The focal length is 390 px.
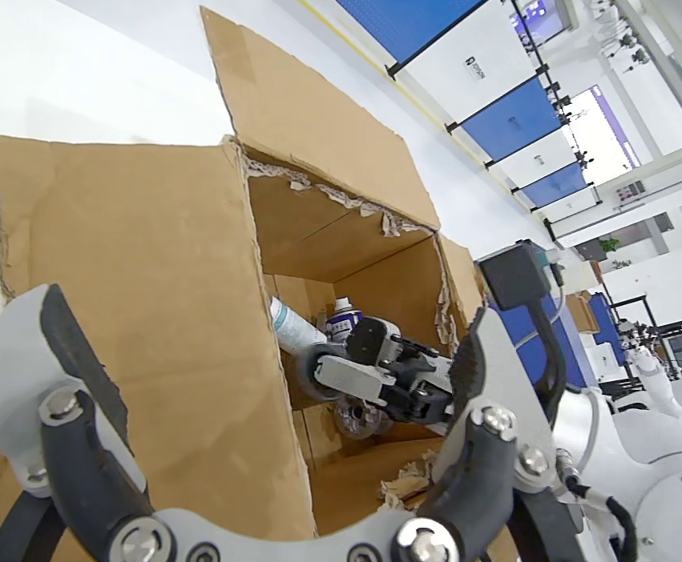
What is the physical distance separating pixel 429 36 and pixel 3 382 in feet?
13.711

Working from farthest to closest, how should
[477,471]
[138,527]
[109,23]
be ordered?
1. [109,23]
2. [477,471]
3. [138,527]

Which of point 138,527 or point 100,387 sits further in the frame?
point 100,387

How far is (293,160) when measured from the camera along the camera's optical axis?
0.263 m

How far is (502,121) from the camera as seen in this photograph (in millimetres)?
4785

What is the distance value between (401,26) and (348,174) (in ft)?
12.218

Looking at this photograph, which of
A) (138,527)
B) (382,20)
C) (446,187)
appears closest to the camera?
(138,527)

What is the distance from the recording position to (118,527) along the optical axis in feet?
0.188

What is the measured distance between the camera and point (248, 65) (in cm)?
26.1

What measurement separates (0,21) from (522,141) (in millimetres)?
5730

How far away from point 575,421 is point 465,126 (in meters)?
5.047

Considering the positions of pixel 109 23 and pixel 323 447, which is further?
pixel 109 23

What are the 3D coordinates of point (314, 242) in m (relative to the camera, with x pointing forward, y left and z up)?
(0.388, 0.027, 0.039)

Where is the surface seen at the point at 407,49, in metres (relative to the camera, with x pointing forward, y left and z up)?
(3.615, -0.597, 2.096)

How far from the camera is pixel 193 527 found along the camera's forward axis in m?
0.057

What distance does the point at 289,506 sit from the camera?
0.520ft

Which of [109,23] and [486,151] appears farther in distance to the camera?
[486,151]

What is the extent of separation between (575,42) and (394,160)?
7034 millimetres

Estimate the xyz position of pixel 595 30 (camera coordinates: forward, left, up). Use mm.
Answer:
(5695, -3524, 3489)

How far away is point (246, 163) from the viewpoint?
0.764ft

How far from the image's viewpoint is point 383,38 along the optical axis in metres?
3.451

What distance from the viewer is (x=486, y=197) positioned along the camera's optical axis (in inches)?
194.47

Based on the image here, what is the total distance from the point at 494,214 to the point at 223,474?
5.174 metres
